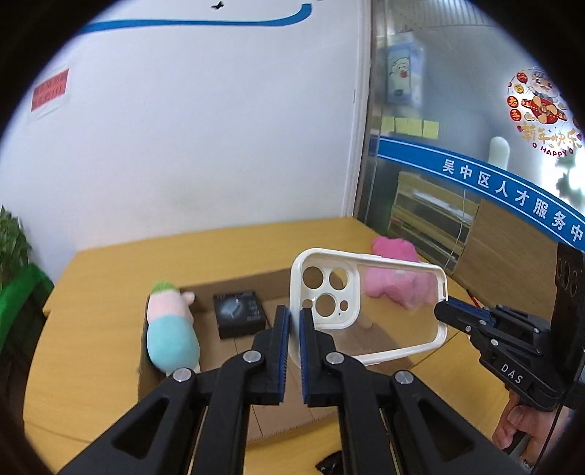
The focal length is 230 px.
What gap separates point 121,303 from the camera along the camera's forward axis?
45.6 centimetres

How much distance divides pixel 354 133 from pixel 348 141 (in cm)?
4.9

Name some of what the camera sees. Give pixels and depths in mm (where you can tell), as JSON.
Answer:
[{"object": "clear phone case", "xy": [380, 311]}, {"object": "small black box", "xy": [240, 312], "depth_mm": 434}, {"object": "open cardboard box", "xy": [154, 369], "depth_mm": 291}, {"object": "pink-and-teal plush toy", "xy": [170, 325], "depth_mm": 317}]

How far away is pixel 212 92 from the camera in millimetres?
599

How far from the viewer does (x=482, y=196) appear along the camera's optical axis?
52.5 centimetres

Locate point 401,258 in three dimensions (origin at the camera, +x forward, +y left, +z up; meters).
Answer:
(0.606, -0.313, -0.018)

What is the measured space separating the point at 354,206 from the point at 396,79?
0.679 metres

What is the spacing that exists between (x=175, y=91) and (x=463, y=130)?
3.285ft

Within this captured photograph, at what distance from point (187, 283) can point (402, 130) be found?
0.992m

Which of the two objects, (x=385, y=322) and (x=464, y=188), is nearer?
(x=385, y=322)

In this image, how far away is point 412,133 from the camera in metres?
0.734

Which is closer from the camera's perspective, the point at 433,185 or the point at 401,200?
the point at 433,185

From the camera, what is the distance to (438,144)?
0.636 m

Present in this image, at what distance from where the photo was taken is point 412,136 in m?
0.739

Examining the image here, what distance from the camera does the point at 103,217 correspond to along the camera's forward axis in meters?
0.632

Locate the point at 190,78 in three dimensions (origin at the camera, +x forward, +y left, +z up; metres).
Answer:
(0.535, 0.357, 0.600)

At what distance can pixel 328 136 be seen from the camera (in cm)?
85.9

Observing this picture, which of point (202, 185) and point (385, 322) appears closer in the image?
point (385, 322)
